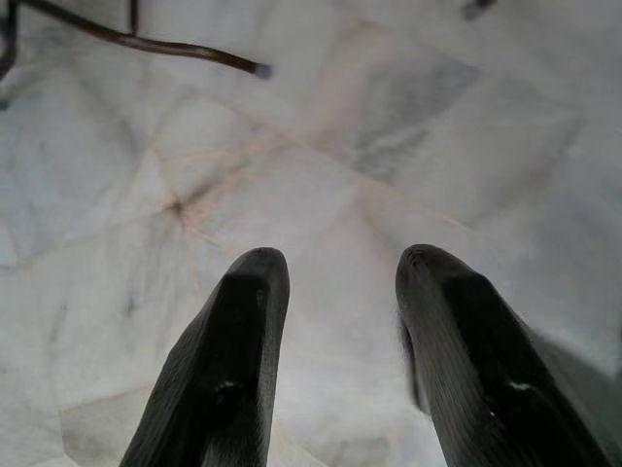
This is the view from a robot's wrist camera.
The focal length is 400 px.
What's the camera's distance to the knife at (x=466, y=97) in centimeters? no knife visible
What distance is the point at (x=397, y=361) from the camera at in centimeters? 65.3 centimetres
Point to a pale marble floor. (x=389, y=116)
